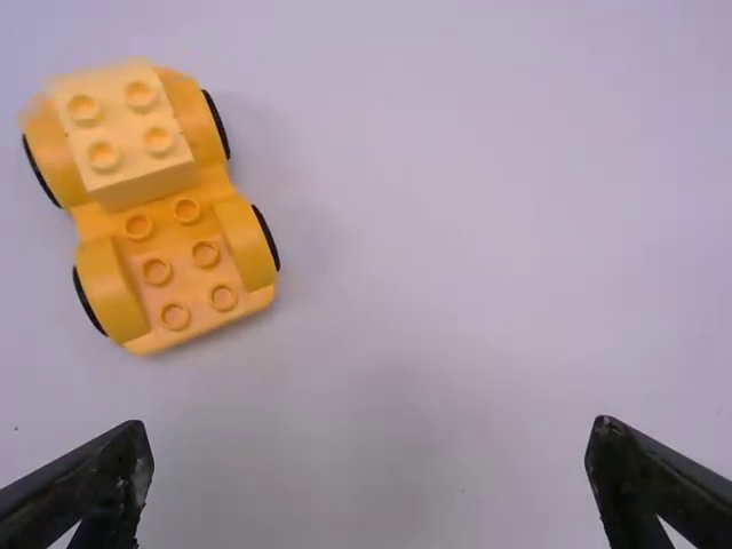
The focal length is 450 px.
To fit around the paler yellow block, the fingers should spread 2 inches.
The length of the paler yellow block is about 4 inches.
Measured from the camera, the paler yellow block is 5 inches away.
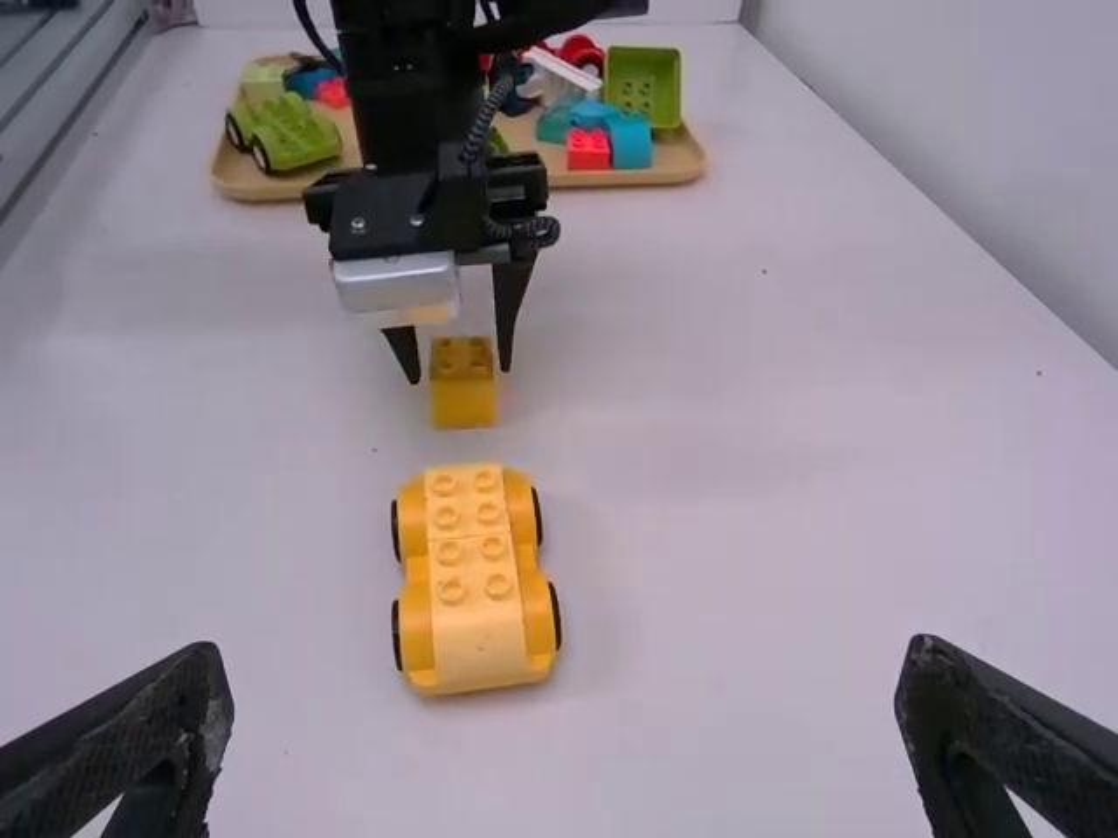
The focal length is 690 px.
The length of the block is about 2 inches.
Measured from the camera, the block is 13 inches away.
